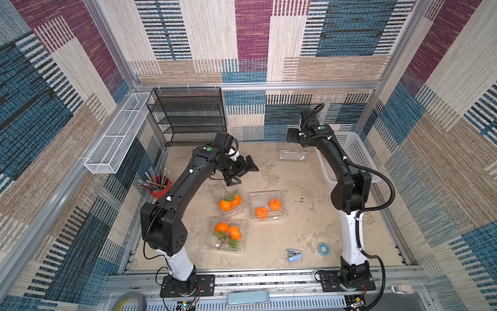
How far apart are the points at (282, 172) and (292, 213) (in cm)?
24.3
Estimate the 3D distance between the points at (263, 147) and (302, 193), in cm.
37.7
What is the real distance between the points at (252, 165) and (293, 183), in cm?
40.2
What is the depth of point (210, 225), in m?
0.837
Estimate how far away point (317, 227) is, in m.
0.893
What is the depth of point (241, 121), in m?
1.157
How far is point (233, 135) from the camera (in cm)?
123.0
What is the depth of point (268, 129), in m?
1.212
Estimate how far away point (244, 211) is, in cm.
94.2
